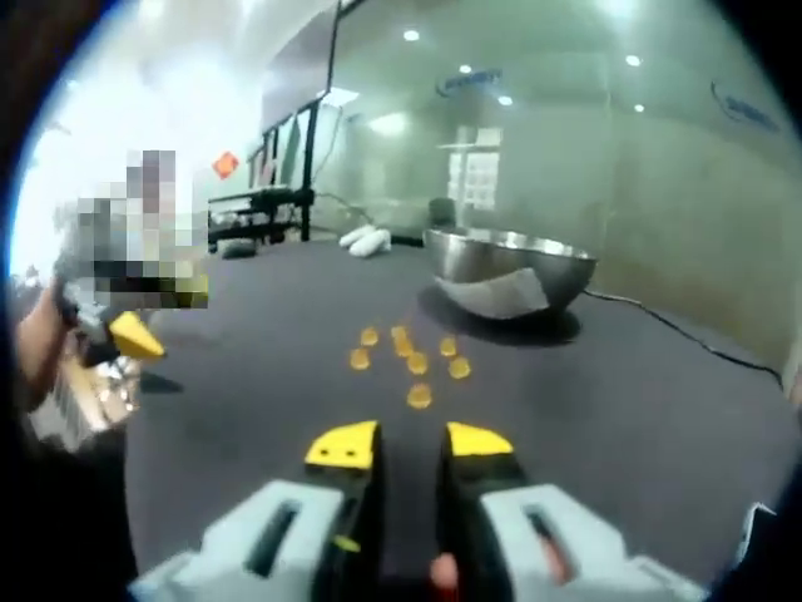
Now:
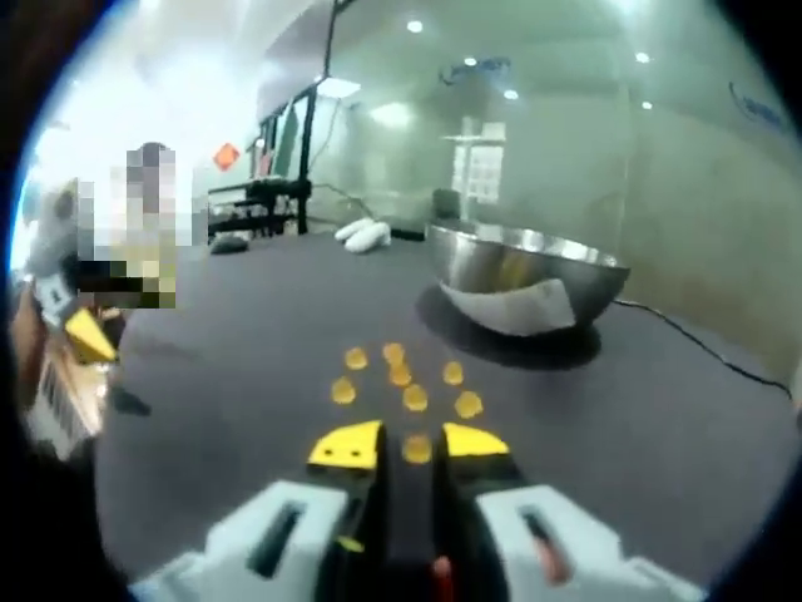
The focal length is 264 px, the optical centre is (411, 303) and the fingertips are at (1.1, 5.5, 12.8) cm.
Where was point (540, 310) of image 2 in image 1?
[519, 295]
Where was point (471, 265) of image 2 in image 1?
[463, 261]
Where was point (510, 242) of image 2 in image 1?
[496, 241]
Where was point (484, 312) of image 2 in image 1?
[473, 299]
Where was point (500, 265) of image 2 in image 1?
[489, 261]
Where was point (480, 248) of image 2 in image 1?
[470, 247]
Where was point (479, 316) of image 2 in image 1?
[470, 304]
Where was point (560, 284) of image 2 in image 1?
[532, 271]
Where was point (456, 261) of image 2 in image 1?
[450, 259]
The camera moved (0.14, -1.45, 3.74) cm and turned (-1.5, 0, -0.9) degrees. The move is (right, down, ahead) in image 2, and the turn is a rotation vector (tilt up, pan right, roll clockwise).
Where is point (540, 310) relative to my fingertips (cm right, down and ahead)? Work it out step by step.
In image 1: (519, 295)
Lens distortion: too large to triangulate
Estimated depth ≈ 16.2 cm
Right of the camera ≈ 8.6 cm
Down from the camera ≈ 0.4 cm
From the fingertips = (right, down, depth) − fingertips = (8.6, 0.4, 16.2) − (1.1, 5.5, 12.8) = (7.5, -5.1, 3.4) cm
Is that point where the fingertips would close? no
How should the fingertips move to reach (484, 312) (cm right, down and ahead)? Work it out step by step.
In image 1: (473, 299)
Lens distortion: small
With the camera's turn undone = (473, 299) rotated by (1.5, 0, 0.9) degrees = (473, 293)
Disparity in y = 293 − 312 = -19 px
Pixels from centre = 293 − 303 = -10 px
Depth = (focal length × move down − pixels from centre × move ahead) / disparity = (264 × (-1.45) − (-10) × 3.74) / (-19) = (-382.8 − (-37.4)) / (-19) = -345.4 / (-19) = 18.2 cm
Right of the camera = (x − centre x) × depth / focal length = (484 − 411) × 18.2 / 264 = 5.0 cm
Down from the camera = (y − centre y) × depth / focal length = (312 − 303) × 18.2 / 264 = 0.6 cm
From the fingertips = (right, down, depth) − fingertips = (5.0, 0.6, 18.2) − (1.1, 5.5, 12.8) = (3.9, -4.9, 5.4) cm
Is that point where the fingertips would close? no
